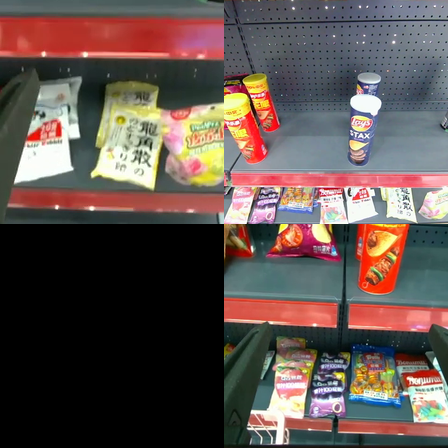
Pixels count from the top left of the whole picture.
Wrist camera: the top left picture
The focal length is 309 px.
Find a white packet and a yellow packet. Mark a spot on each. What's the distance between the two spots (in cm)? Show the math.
White packet: at (49, 142), depth ~ 67.4 cm
Yellow packet: at (132, 142), depth ~ 68.3 cm
Offset in the image plane ~ 18.2 cm
Depth offset = 68.3 - 67.4 = 0.9 cm
Straight-line distance = sqrt(offset in the image plane**2 + depth offset**2) = sqrt(18.2**2 + 0.9**2) = 18.2 cm
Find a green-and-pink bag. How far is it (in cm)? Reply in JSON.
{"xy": [213, 142], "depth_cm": 57.2}
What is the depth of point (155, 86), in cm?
80.5
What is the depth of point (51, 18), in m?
0.309
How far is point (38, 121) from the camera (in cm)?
69.3
